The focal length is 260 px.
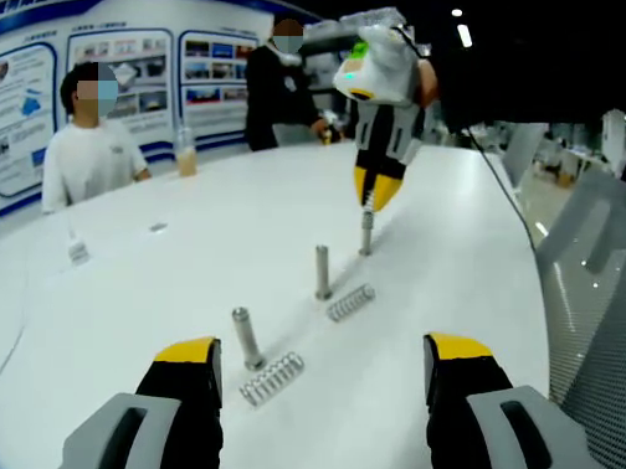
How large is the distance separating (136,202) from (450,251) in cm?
73.4

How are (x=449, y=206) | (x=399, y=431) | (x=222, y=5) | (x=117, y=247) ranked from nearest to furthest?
(x=399, y=431) → (x=117, y=247) → (x=449, y=206) → (x=222, y=5)

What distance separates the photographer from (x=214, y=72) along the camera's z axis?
6.537ft

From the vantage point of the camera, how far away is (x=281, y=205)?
1.720ft

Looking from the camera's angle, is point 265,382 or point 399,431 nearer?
point 399,431

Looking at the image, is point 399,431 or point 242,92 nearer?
point 399,431

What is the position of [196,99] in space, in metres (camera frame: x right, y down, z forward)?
(-1.047, -1.182, 1.964)

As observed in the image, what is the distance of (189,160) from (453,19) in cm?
439.1

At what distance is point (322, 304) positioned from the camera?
0.847 feet

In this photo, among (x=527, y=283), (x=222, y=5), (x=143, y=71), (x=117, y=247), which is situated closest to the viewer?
(x=527, y=283)

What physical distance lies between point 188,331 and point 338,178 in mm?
589

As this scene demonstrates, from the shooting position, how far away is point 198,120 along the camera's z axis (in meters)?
2.05

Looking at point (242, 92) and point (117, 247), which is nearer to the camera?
point (117, 247)

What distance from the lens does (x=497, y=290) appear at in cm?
24.5

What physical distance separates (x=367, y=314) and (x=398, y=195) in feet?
1.27

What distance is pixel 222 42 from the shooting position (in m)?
1.92

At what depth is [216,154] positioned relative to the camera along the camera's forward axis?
2302 millimetres

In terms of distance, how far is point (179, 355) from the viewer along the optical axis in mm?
85

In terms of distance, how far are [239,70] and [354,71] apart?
2.59m

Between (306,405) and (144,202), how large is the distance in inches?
25.80

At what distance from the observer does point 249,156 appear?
1.16 meters

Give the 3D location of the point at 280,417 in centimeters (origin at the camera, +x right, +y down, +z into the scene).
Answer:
(-2.3, 12.5, 14.8)

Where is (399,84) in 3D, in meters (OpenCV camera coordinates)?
(0.082, -0.141, 0.212)
